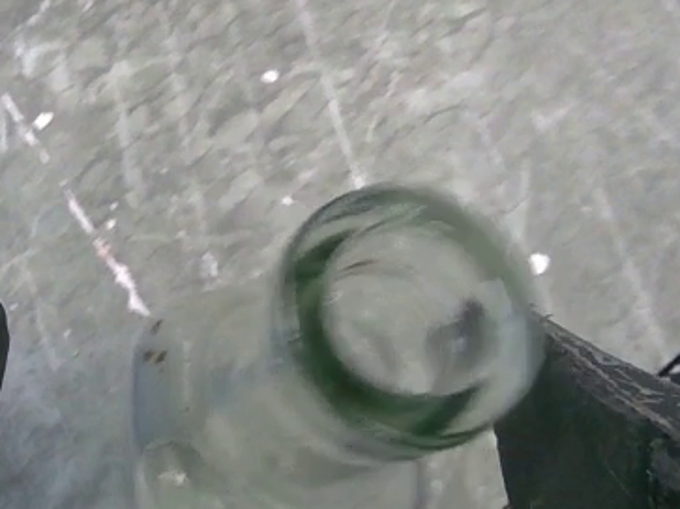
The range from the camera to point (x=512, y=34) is 45 cm.
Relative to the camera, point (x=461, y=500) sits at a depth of 35 cm.
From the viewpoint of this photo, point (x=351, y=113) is 40 cm away.
